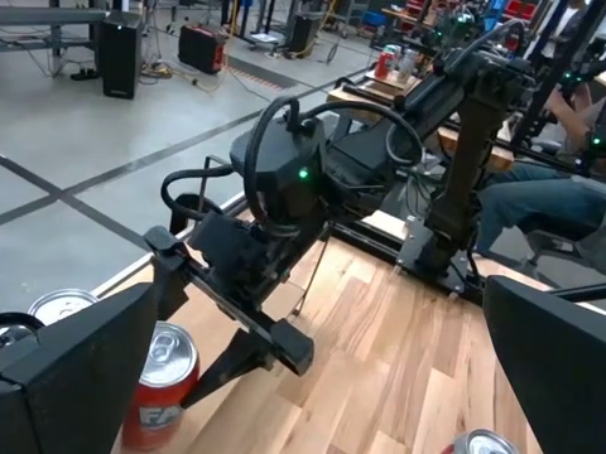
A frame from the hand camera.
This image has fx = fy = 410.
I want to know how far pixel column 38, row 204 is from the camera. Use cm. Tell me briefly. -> The distance between the lens and pixel column 38, row 204 is 195.9 centimeters.
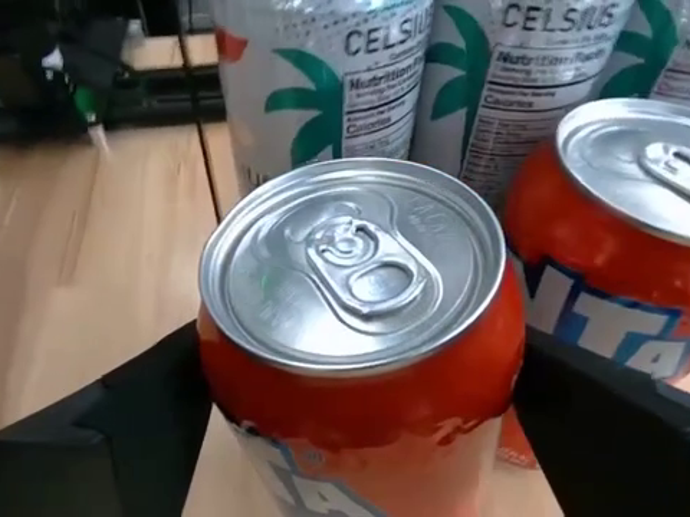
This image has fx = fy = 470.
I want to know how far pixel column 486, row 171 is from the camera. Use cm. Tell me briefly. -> The distance between the lens and pixel column 486, row 171 is 14.1 centimeters.
